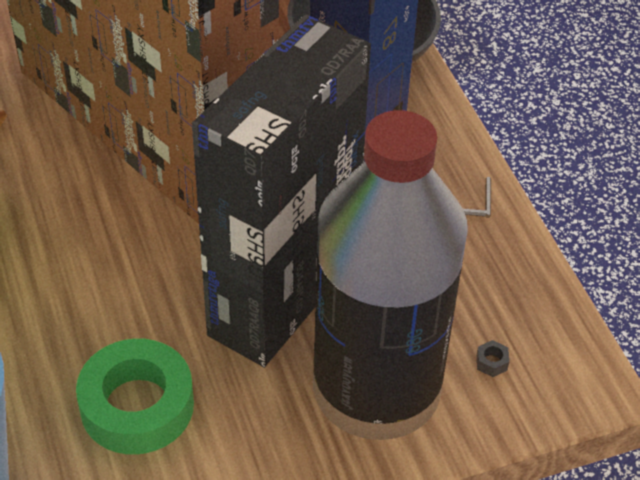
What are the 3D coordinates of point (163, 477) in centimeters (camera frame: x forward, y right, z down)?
(65.0, -7.7, 11.7)

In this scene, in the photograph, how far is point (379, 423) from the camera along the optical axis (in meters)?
0.66

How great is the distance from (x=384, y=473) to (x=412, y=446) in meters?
0.02

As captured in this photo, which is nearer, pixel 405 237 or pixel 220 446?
pixel 405 237

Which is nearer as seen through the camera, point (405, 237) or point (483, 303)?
point (405, 237)

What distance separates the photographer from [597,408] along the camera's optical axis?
26.85 inches

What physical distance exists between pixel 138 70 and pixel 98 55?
0.04 m

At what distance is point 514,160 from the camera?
208.6 centimetres

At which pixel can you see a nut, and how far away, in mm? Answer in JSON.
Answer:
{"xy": [492, 351], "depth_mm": 700}

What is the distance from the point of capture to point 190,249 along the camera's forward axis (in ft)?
2.45

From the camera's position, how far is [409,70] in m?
0.76

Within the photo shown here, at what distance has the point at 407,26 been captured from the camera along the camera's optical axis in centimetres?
73.2

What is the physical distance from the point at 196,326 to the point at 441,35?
164.2 cm

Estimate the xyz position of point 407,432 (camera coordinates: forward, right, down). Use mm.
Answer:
(668, 44, 97)

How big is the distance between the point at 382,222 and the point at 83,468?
208 millimetres

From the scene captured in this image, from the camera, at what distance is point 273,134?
58.1 centimetres

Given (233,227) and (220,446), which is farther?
(220,446)

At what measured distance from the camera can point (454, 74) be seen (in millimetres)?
2214
